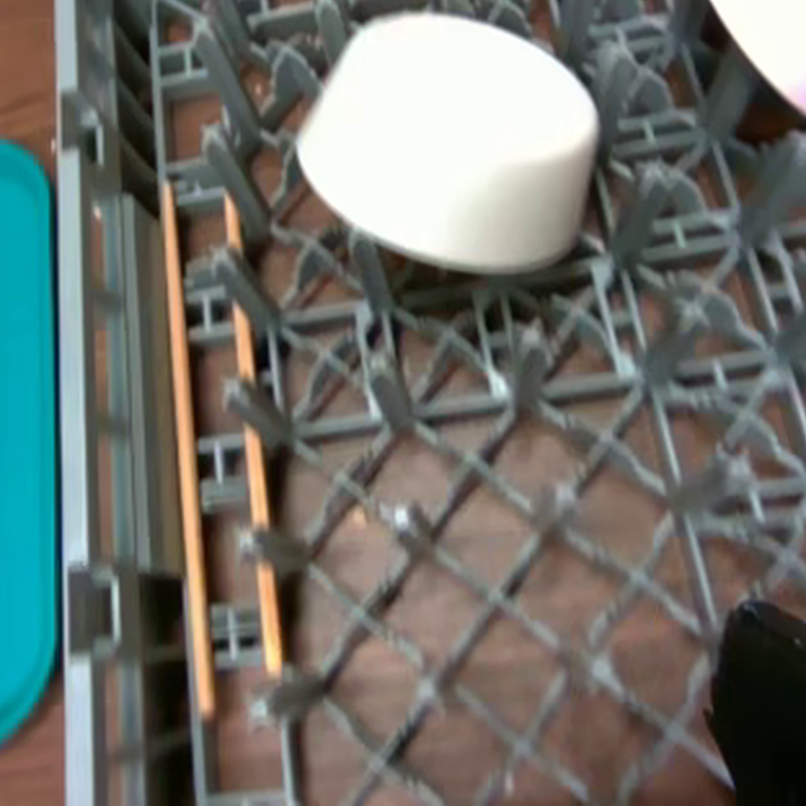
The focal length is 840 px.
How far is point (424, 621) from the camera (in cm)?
34.2
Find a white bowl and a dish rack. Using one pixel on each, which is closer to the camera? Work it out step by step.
White bowl: pixel (453, 122), depth ≈ 28.1 cm
Dish rack: pixel (773, 409), depth ≈ 33.5 cm
Depths: 28.1 < 33.5
Answer: white bowl
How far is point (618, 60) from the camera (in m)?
0.308
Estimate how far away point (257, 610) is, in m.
0.344
